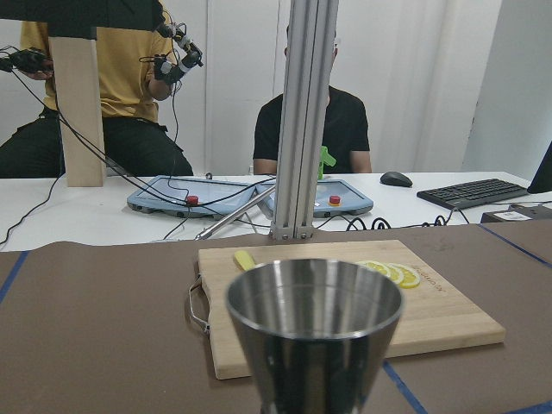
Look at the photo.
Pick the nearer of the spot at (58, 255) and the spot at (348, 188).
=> spot at (58, 255)
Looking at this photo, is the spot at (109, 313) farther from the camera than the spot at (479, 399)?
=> Yes
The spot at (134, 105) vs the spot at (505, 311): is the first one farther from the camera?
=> Yes
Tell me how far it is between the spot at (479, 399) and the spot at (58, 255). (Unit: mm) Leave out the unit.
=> 545
